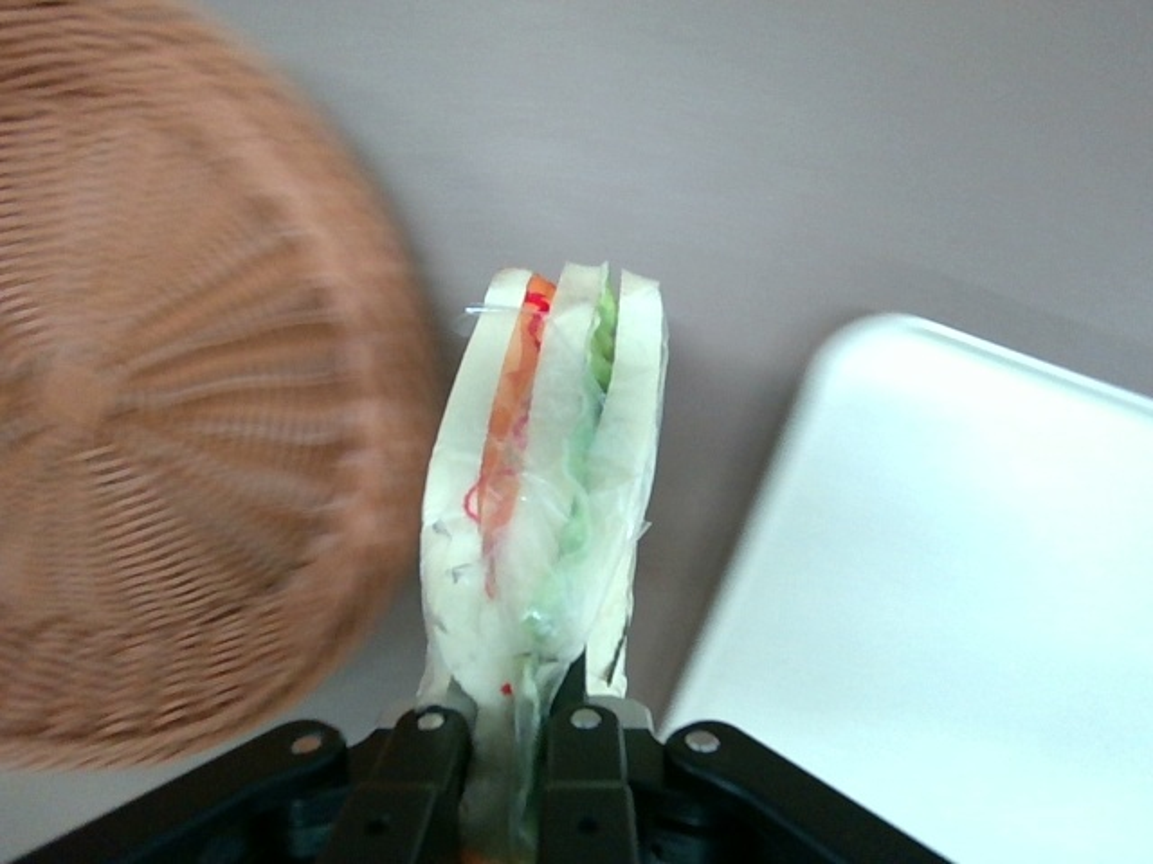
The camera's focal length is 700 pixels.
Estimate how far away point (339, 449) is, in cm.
28.0
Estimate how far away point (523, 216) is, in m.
0.273
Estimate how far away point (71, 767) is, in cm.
27.5
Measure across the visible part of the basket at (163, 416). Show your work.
Physical span ≈ 24.8 cm
Edge pixels: (221, 35), (221, 742)
Span in pixels = 742 - 35 = 707 px
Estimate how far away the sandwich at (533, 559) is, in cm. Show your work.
Physical span ≈ 4.3 cm
Edge pixels: (419, 543), (633, 573)
Span in pixels = √((633 - 419)² + (573 - 543)²) = 216 px
Distance from the camera = focal length × physical span / span in pixels = 700 × 4.3 / 216 = 13.9 cm
